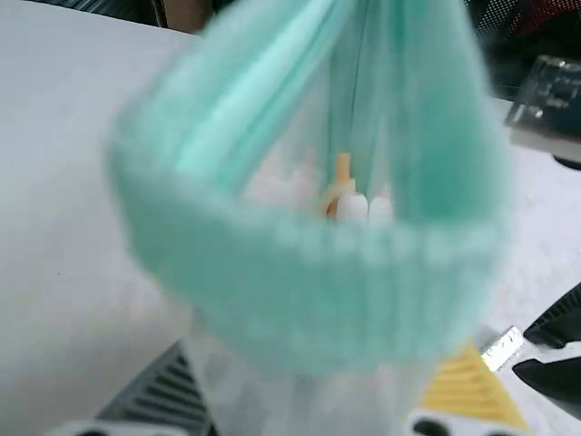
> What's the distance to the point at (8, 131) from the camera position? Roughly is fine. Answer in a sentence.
The camera is separated from the point at (8, 131) by 33 centimetres.
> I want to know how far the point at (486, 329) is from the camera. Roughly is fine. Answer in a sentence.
Relative to the camera, the point at (486, 329) sits at a depth of 28 centimetres.
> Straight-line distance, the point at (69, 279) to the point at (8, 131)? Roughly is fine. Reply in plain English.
Straight-line distance, the point at (69, 279) to the point at (8, 131): 16 centimetres.
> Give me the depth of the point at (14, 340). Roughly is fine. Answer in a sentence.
The camera sees the point at (14, 340) at a depth of 23 centimetres.
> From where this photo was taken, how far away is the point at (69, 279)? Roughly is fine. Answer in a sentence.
Relative to the camera, the point at (69, 279) sits at a depth of 26 centimetres.
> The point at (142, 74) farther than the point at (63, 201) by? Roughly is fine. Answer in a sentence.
The additional distance from the camera to the point at (142, 74), beyond the point at (63, 201), is 11 centimetres.
